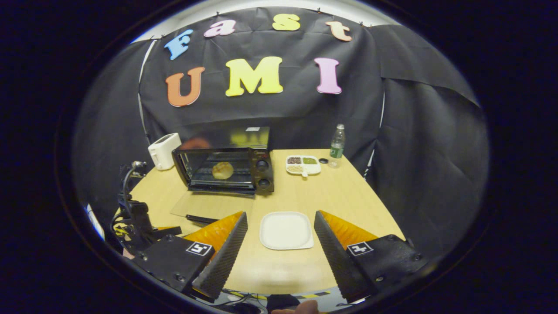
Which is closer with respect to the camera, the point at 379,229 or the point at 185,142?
the point at 379,229

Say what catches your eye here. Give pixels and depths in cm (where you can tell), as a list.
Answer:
- white toaster [163,150]: 53.3 cm
- empty white plate [286,230]: 34.3 cm
- water bottle [336,141]
- divided snack dish [303,165]: 62.5 cm
- black electric oven [226,168]: 50.1 cm

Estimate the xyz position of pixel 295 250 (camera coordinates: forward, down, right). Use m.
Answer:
(0.280, 0.257, 0.039)

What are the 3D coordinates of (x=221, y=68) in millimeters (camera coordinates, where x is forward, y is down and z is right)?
(644, -666, -373)

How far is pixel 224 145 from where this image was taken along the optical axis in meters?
0.400

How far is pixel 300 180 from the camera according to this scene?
21.55 inches

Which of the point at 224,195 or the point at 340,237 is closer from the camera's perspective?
the point at 340,237

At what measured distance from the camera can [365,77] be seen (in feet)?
2.173

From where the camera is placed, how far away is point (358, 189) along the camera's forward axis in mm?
466

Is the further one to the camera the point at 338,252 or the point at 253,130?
the point at 253,130

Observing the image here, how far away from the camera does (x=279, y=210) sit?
41.5 centimetres

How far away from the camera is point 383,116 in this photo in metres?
0.748

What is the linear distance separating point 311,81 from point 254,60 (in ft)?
1.301

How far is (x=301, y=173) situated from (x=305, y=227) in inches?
11.11

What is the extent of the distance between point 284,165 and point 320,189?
0.233 meters

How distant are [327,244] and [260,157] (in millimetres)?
341

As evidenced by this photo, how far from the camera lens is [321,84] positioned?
28.12 inches

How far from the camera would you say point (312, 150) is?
0.782 metres
